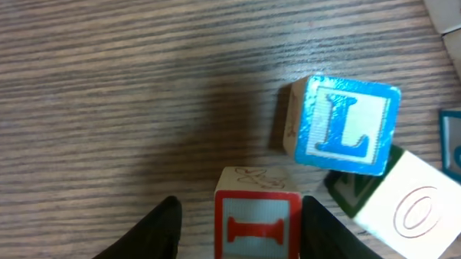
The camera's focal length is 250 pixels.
Question: Which side should I shove the blue block seen at [343, 109] from, left or right, so it slides out of the frame across the closer side edge?
Answer: left

Question: If you spun the picture half a turn, which of the pale wooden cube seen at [409, 205] or the blue block seen at [343, 109] would sit lower in the frame?
Answer: the blue block

